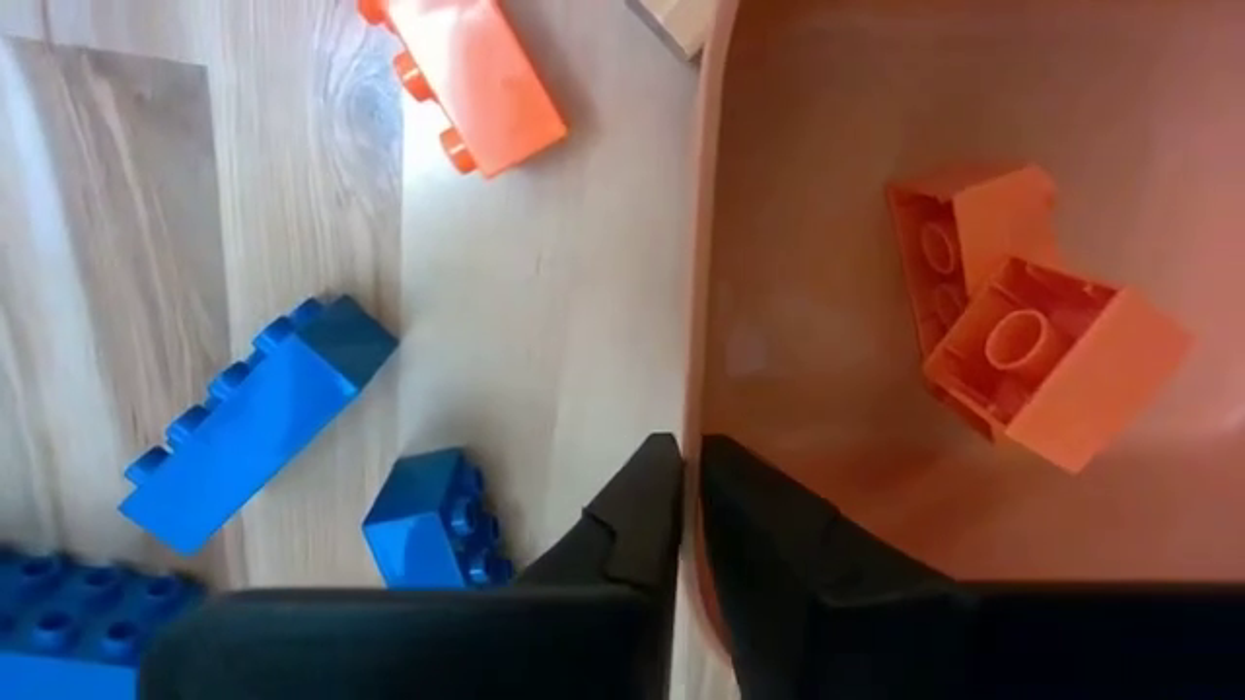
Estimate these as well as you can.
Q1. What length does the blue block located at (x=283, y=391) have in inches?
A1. 2.8 in

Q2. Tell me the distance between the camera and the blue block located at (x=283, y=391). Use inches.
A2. 5.5 in

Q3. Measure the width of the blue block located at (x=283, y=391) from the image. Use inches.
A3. 1.0 in

